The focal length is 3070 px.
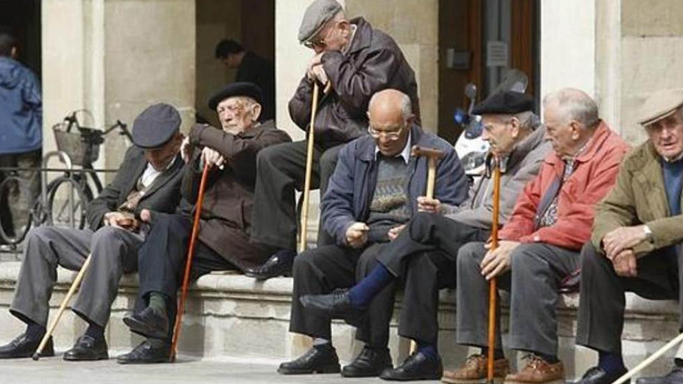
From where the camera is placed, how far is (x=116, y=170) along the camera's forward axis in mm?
19612

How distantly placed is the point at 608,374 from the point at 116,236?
3.68 metres

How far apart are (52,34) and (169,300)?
6.87m

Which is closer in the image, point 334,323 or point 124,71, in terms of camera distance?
point 334,323

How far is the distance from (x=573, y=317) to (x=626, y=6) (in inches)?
118

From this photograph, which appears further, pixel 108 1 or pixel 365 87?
pixel 108 1

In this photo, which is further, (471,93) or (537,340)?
(471,93)

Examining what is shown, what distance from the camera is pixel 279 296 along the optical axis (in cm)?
1675

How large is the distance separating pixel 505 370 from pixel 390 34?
5273 millimetres

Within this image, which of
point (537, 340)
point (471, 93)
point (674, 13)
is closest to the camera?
point (537, 340)

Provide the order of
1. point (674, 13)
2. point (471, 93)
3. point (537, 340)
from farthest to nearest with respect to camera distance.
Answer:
point (471, 93), point (674, 13), point (537, 340)

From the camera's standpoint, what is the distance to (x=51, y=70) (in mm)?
23425

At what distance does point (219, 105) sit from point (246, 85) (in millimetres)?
234

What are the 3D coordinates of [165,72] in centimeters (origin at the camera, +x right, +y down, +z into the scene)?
(-131, -89, 2284)

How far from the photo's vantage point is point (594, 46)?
1773 cm

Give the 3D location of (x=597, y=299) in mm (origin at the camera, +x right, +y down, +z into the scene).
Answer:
(1202, 505, 14405)

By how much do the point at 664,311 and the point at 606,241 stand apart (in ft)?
2.25

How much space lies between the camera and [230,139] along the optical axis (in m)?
16.9

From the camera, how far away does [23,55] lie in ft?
96.8

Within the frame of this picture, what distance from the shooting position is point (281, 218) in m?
16.6

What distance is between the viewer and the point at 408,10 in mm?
20387

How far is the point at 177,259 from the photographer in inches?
664

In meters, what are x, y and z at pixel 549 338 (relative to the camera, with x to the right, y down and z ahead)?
(0.99, 0.70, 14.71)
